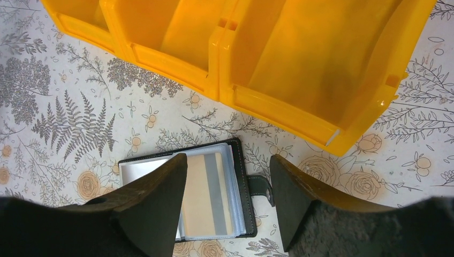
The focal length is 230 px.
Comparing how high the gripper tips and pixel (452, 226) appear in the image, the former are higher.
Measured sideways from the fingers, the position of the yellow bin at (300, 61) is 72mm to the right.
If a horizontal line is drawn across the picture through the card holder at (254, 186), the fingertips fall above it.
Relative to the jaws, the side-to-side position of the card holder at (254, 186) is 27mm to the right.
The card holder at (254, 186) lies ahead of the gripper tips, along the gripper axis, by 30mm.
